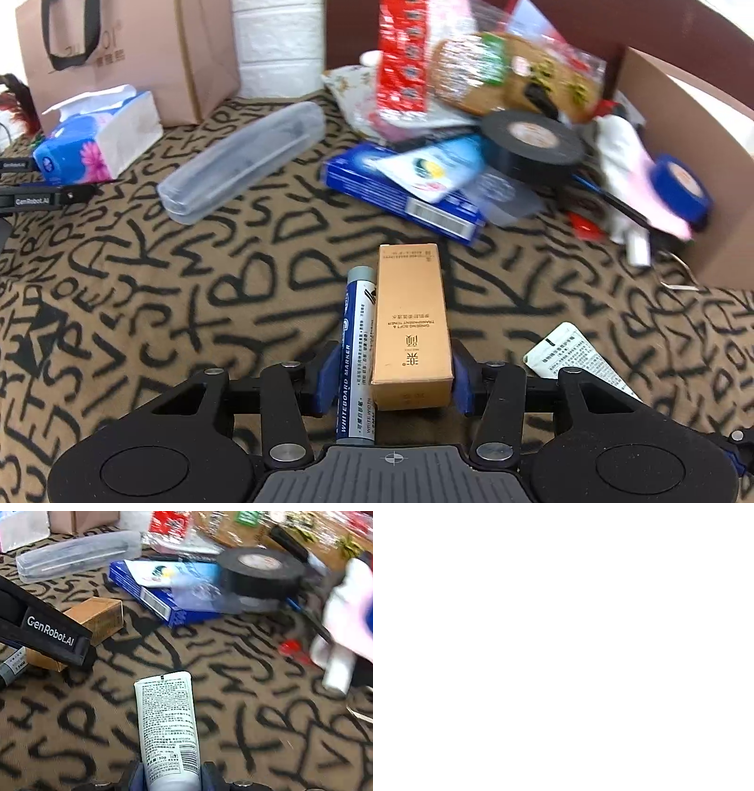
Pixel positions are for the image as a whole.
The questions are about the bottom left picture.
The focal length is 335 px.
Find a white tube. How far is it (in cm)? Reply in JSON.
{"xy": [167, 732], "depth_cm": 13.9}
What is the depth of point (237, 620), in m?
0.296
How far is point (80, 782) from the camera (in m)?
0.166
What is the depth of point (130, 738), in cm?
19.2
